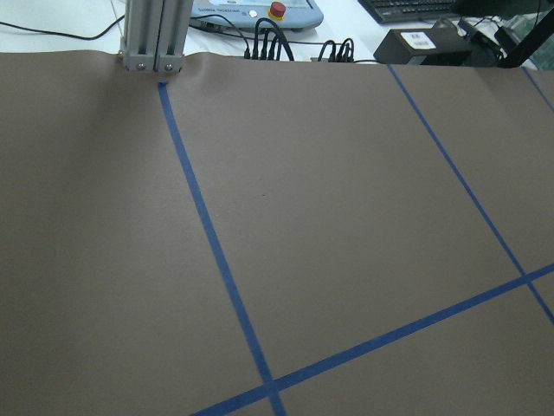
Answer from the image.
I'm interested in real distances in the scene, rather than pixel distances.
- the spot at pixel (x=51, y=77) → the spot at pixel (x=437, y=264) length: 19.1 inches.
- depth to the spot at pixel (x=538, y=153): 28.1 inches.
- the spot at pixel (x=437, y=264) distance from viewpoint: 19.3 inches.
